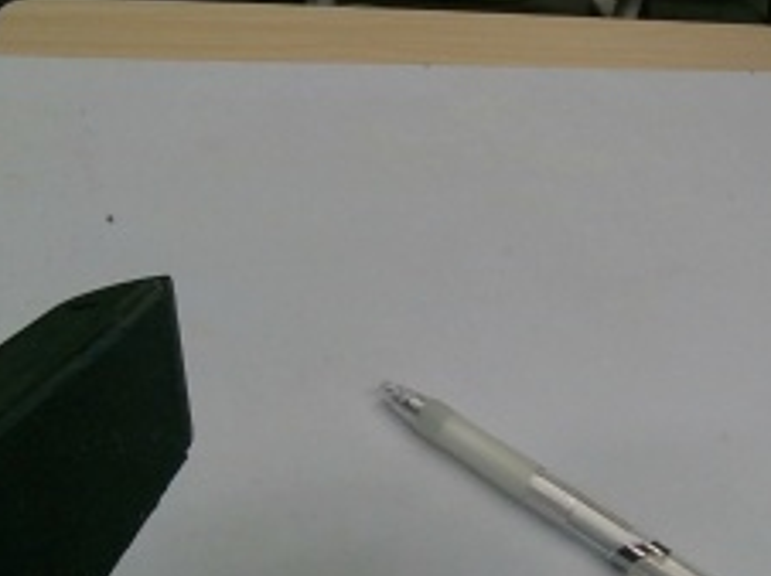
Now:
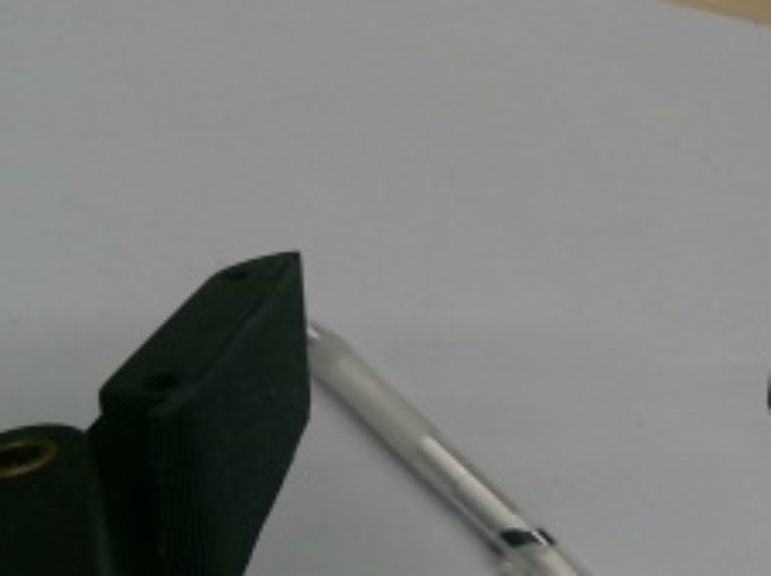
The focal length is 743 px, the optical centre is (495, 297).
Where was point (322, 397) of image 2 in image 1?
[434, 456]
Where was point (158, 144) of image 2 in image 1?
[257, 269]
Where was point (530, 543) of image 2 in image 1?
[646, 556]
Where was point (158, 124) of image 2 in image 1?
[253, 252]
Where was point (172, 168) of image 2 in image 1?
[272, 286]
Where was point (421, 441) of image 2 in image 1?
[530, 480]
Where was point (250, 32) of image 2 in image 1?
[314, 164]
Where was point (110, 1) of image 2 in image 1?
[196, 161]
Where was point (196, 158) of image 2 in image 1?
[289, 275]
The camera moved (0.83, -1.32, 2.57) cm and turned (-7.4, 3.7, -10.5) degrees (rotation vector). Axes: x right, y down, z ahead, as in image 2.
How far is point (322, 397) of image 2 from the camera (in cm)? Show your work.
Match in image 1: (434, 456)
Lens distortion: small
With the camera's turn undone = (434, 456) rotated by (7.4, -3.7, 10.5) degrees = (368, 341)
Shift in y = 341 − 397 = -56 px
Pixels from centre = 341 − 297 = 44 px
Depth = (focal length × move down − pixels from centre × move ahead) / shift = (743 × (-1.32) − 44 × 2.57) / (-56) = (-980.76 − 113.08) / (-56) = -1093.84 / (-56) = 19.5 cm
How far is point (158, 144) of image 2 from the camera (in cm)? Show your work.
Match in image 1: (257, 269)
Lens distortion: small
With the camera's turn undone = (257, 269) rotated by (7.4, -3.7, 10.5) degrees = (217, 121)
Shift in x = 217 − 158 = 59 px
Pixels from centre = 217 − 495 = -278 px
Depth = (focal length × move right − pixels from centre × move ahead) / shift = (743 × 0.83 − (-278) × 2.57) / 59 = (616.69 − (-714.46)) / 59 = 1331.15 / 59 = 22.6 cm
